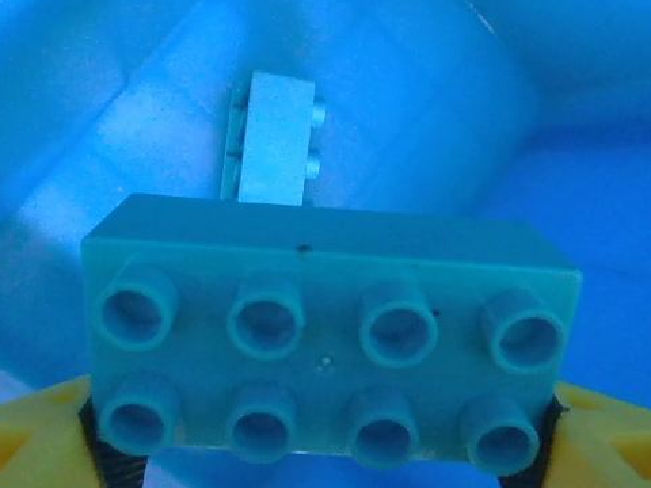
how far should the hand go to the side and up or down to be in front of the blue brick at pixel column 327, row 317 Correction is 1 mm right and 28 mm up.
